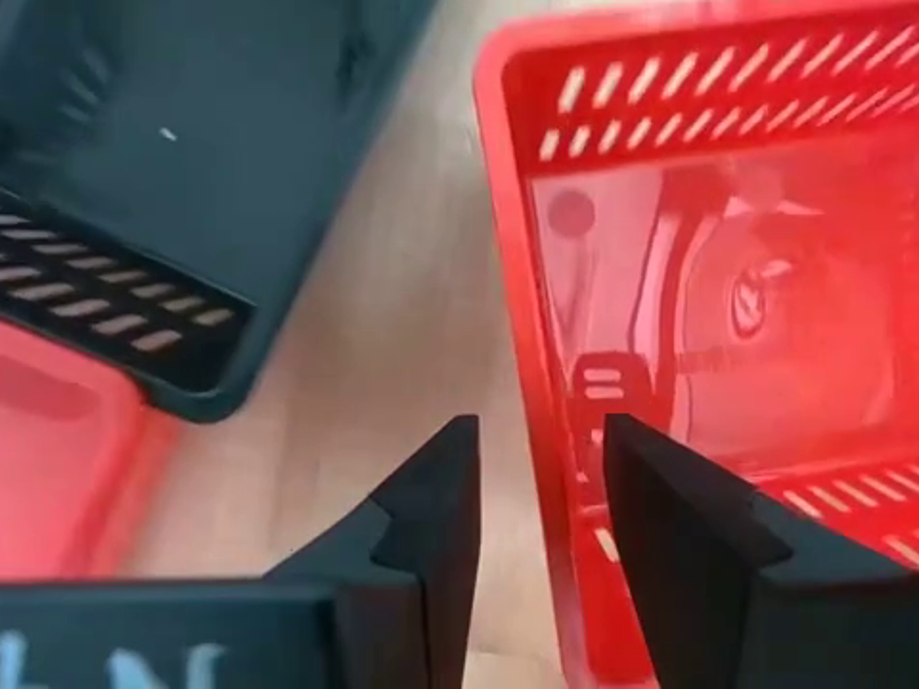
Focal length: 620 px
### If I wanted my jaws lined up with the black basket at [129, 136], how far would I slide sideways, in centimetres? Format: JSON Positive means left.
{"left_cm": 9.6}

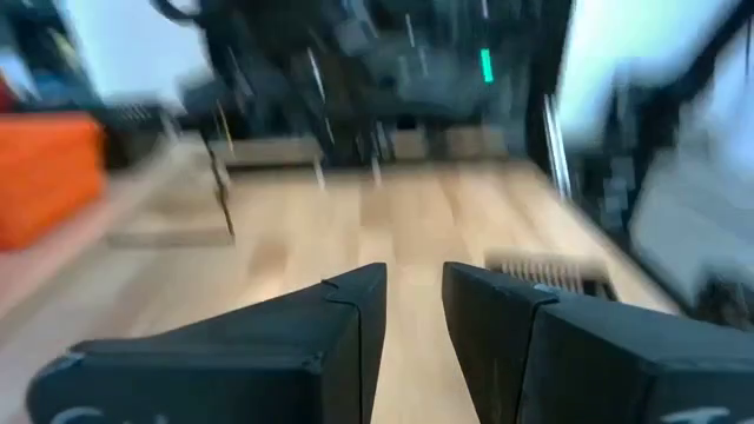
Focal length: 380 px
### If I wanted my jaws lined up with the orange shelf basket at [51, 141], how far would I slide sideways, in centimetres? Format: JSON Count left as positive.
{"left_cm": 24.3}

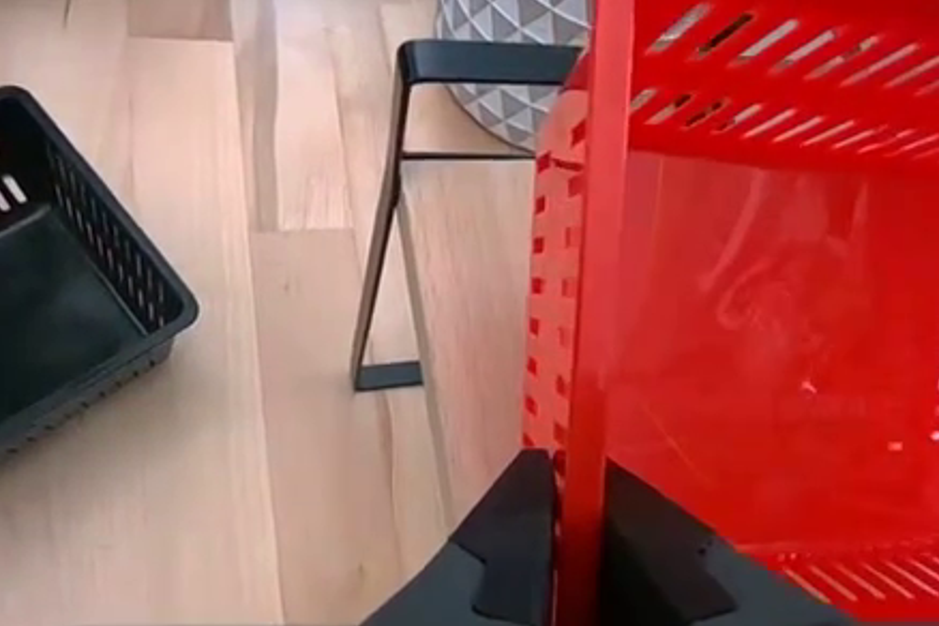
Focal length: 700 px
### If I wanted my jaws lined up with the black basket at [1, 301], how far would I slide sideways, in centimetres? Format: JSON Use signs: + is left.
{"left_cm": 20.8}

